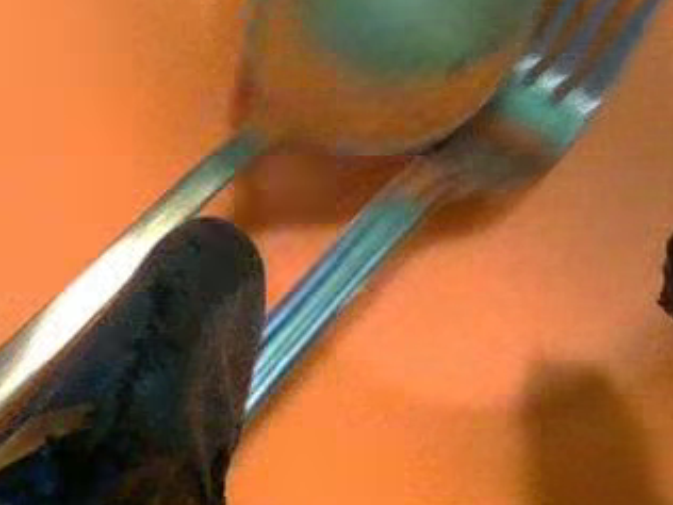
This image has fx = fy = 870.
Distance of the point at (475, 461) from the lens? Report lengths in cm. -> 11.7 centimetres.
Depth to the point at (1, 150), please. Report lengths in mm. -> 131 millimetres.
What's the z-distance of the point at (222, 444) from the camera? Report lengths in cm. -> 8.5 centimetres.
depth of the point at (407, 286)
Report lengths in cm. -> 12.9 centimetres.
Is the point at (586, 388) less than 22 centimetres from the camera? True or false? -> True.
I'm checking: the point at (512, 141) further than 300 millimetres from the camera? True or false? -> False.
